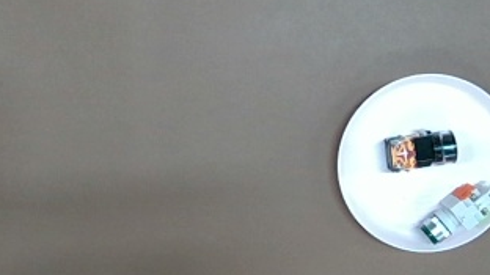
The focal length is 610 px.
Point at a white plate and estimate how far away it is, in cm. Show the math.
Pixel: (390, 203)
Opposite edges: (428, 74), (428, 252)
Span in pixels = 252 - 74 = 178 px
Physical span ≈ 18.4 cm
Distance = focal length * physical span / span in pixels = 610 * 18.4 / 178 = 63.1 cm
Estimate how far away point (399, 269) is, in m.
0.655
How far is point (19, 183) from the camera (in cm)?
66.5
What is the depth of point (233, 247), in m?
0.661
